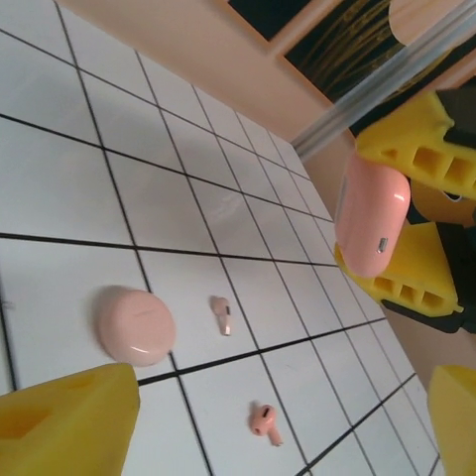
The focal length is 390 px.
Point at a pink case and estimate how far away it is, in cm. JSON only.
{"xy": [373, 205], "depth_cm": 15.8}
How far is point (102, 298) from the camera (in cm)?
25.2
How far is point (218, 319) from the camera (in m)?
0.33
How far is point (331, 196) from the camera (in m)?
0.84
